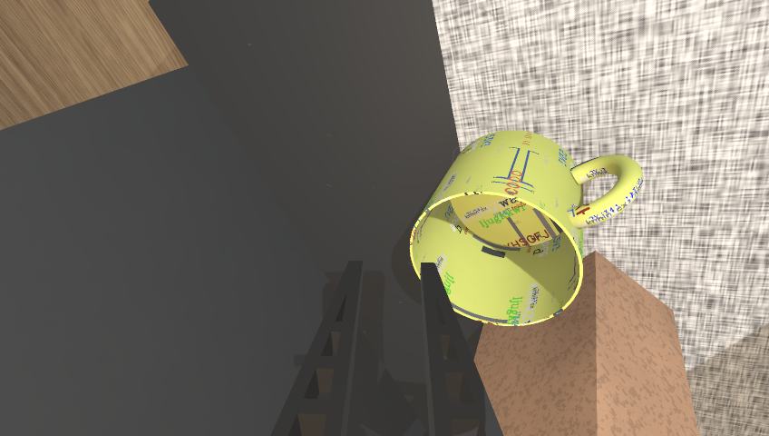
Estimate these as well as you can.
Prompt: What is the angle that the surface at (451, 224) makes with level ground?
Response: 89 degrees

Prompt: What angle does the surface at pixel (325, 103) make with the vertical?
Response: 90 degrees

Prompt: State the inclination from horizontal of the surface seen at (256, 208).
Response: 90 degrees

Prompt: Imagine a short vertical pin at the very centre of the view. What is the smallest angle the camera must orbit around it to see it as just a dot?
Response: 42 degrees

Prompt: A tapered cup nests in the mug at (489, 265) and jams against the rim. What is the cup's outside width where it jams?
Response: 8cm

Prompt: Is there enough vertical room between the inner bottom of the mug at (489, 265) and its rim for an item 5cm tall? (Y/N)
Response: Y

